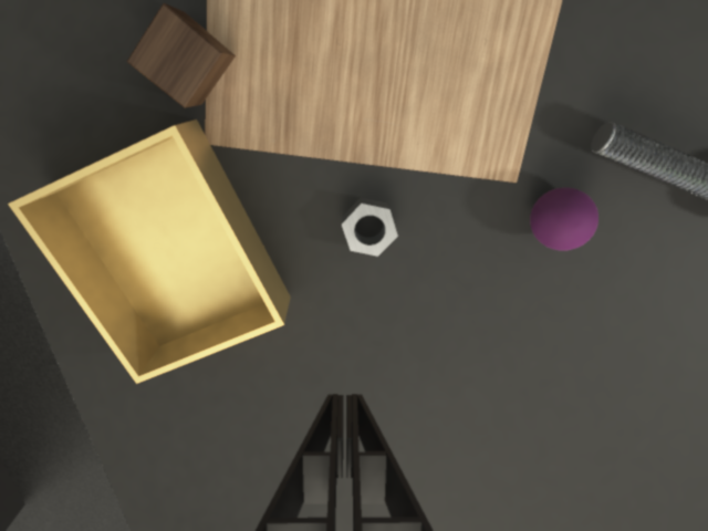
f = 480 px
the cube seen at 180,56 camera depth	24.9 cm
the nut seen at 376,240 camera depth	31.4 cm
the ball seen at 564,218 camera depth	28.4 cm
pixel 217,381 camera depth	36.4 cm
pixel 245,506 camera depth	41.0 cm
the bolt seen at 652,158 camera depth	28.3 cm
